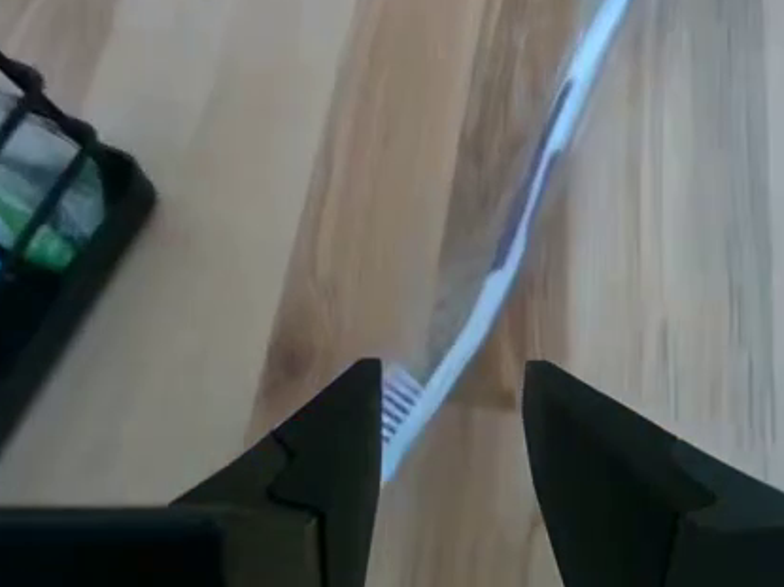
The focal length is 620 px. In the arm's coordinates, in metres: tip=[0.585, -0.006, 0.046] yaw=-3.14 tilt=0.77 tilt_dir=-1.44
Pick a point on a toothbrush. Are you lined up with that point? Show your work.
Toothbrush: at (414, 401)
Spot straight below the gripper: (462, 431)
Error right in the picture: about -0.012 m
Error up in the picture: about 0.008 m
Picture right, in the arm's axes = (cos(yaw), sin(yaw)) = (cos(-3.14), sin(-3.14)) = (-1.000, -0.002)
Picture up, in the arm's axes = (-sin(yaw), cos(yaw)) = (0.002, -1.000)
Move = error right * picture right + error up * picture up = -0.012 * (-1.000, -0.002) + 0.008 * (0.002, -1.000) = (0.012, -0.008) m
Goal = tip + move = (0.585, -0.006) + (0.012, -0.008) = (0.597, -0.014) m
Distance to move = sqrt(0.012^2 + (-0.008)^2) = 0.014 m
Lined up (within 0.02 m)? 0.014 < 0.02, so yes
